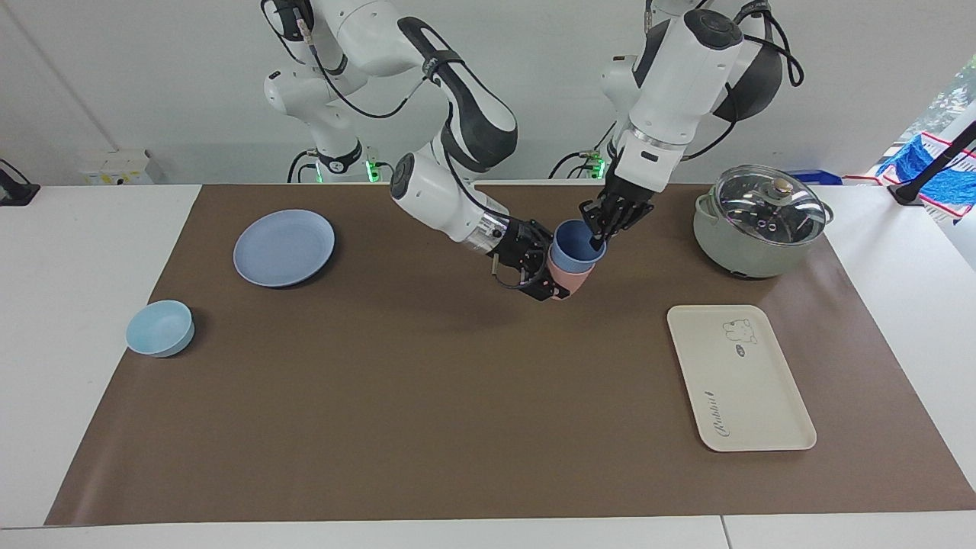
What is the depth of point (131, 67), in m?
1.59
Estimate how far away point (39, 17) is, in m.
1.44
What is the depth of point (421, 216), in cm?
68.3
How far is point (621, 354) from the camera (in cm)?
96.4
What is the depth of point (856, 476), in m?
0.84
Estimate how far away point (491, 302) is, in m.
1.03
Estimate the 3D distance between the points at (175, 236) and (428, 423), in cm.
77.3
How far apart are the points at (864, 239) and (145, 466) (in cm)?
163.5
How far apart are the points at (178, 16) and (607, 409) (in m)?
1.70
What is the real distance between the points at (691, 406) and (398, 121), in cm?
146.1
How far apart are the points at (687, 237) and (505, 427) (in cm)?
64.7
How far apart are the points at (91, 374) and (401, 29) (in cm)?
88.3
